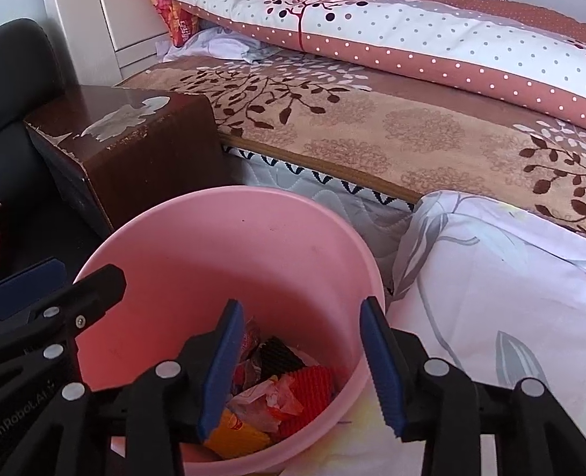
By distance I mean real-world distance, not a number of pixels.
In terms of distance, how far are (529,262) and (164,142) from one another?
15.11 inches

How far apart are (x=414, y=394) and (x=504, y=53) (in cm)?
50.0

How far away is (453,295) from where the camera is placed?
216 mm

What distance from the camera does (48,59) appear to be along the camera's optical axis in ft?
1.745

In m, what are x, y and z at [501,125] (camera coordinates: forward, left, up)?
(0.350, -0.272, 0.144)

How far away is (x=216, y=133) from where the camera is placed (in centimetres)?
40.3

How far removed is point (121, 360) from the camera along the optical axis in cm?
23.7

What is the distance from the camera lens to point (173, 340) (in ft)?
1.025

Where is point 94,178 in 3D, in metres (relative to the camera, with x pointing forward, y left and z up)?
(0.290, 0.203, 0.058)

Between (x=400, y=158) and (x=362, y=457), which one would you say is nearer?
(x=362, y=457)

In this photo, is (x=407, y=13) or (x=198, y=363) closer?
(x=198, y=363)

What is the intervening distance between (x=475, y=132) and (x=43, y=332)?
430 mm

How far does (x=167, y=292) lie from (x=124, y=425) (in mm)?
243

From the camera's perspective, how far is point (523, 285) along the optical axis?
0.691 feet

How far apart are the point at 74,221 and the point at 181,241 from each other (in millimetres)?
399

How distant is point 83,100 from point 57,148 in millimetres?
228

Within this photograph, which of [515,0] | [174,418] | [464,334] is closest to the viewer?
[174,418]

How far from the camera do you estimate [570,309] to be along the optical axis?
0.186 metres

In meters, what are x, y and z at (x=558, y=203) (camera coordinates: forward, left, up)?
(0.257, -0.272, 0.033)

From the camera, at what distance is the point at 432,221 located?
27.6 cm

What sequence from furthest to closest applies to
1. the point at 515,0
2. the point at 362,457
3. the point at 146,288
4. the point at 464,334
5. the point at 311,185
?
the point at 515,0, the point at 311,185, the point at 146,288, the point at 464,334, the point at 362,457

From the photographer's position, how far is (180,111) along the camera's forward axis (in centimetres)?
35.0

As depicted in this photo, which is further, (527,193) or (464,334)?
(527,193)
